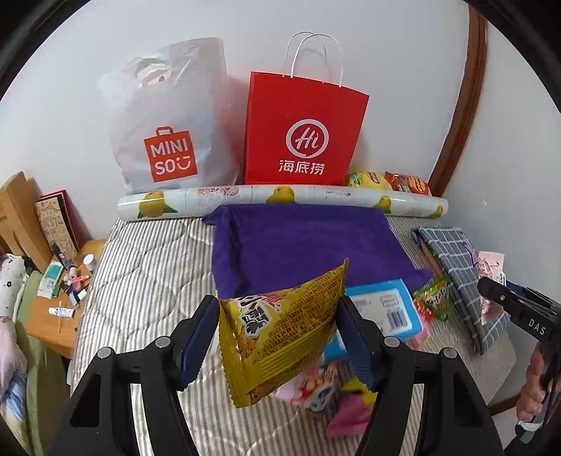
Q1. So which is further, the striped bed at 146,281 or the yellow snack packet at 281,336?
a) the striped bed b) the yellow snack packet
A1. a)

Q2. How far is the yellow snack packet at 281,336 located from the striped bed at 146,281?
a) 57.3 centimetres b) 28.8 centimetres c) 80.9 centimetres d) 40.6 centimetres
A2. b)

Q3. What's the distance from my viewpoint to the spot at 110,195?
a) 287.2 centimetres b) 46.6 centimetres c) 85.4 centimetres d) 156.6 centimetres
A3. b)

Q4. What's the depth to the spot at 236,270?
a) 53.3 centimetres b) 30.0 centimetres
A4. b)

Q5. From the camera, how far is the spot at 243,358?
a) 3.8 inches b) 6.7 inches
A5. a)

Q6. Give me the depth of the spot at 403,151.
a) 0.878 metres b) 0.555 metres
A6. b)

